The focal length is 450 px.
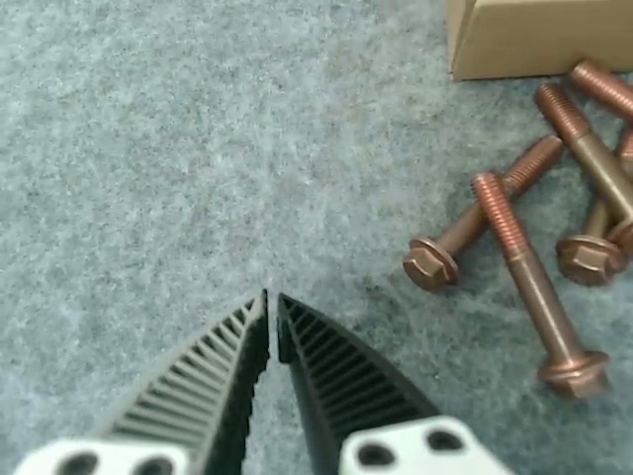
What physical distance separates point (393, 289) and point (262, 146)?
0.246ft

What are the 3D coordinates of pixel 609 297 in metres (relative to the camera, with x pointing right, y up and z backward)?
(0.095, -0.018, -0.145)

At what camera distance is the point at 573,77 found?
0.16 metres

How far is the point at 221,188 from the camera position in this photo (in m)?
0.17

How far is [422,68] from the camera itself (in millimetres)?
175

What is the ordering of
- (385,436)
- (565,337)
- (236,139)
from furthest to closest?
(236,139) → (565,337) → (385,436)

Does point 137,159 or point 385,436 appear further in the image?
point 137,159

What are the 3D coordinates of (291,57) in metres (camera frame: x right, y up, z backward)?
(-0.011, 0.075, -0.185)

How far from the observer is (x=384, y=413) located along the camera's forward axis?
8.3 centimetres

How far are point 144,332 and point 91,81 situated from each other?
0.11 m

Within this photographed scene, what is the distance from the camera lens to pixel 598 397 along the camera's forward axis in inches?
5.46

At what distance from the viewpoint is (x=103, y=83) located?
19.4 centimetres

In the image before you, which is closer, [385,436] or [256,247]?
[385,436]

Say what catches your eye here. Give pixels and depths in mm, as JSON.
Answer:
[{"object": "bolts", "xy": [523, 267], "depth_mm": 136}]

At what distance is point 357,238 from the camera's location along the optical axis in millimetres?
161

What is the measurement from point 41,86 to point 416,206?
0.17 m

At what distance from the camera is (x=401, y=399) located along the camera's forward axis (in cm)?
8.7

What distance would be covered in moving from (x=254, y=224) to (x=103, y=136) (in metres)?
0.08
